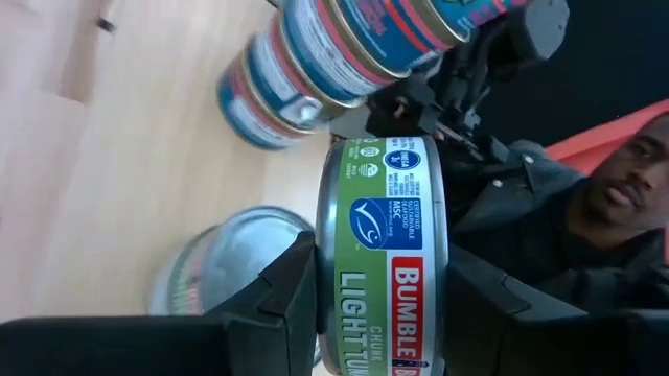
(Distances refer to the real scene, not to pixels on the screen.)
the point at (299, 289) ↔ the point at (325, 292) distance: 0.021 m.
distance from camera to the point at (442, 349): 0.086 m.
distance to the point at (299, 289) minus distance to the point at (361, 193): -0.023 m.
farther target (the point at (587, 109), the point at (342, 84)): The point at (587, 109).
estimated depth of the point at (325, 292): 0.088 m.
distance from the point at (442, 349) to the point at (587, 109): 1.787 m.
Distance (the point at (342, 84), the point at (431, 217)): 0.143 m.
